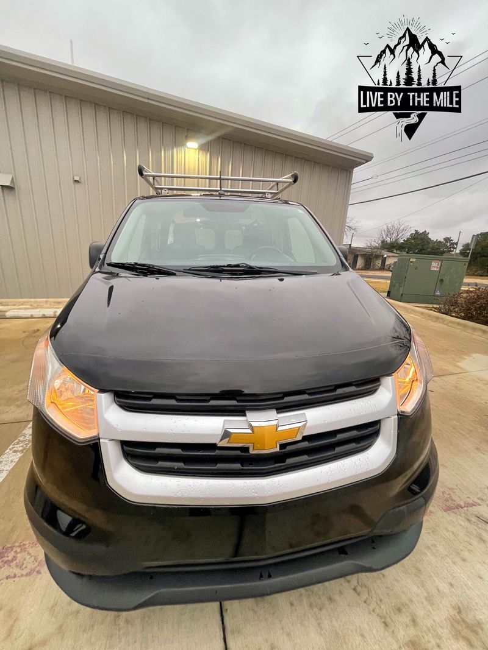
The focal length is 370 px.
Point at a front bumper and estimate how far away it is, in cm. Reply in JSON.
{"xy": [235, 574], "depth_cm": 153.4}
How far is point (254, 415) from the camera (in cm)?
147.0
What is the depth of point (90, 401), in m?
1.492
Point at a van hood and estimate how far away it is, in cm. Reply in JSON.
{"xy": [227, 333], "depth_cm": 169.1}
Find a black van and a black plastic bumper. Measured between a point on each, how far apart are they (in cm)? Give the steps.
Black van: at (223, 409), depth: about 148.8 cm
Black plastic bumper: at (213, 530), depth: about 147.2 cm
Offset across the image: about 47.7 cm
Depth offset = 148.8 - 147.2 = 1.6 cm
Distance = sqrt(offset across the image^2 + depth offset^2) = sqrt(47.7^2 + 1.6^2) = 47.7 cm
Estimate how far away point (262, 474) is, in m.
1.490
